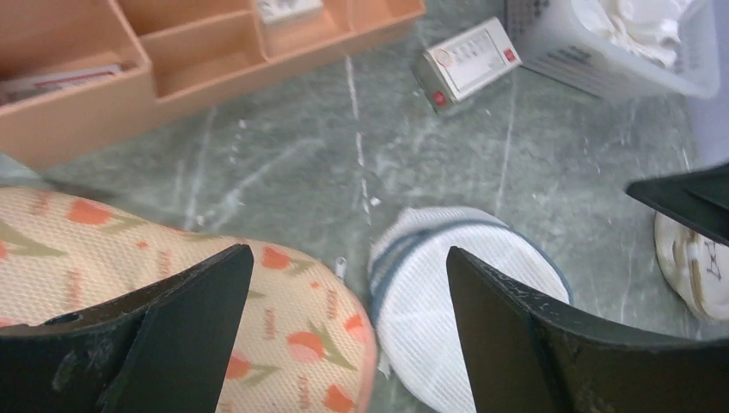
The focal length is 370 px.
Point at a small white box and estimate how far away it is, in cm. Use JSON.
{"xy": [474, 58], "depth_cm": 36.3}
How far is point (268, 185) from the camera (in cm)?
29.6
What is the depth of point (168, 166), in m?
0.27
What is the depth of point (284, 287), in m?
0.27
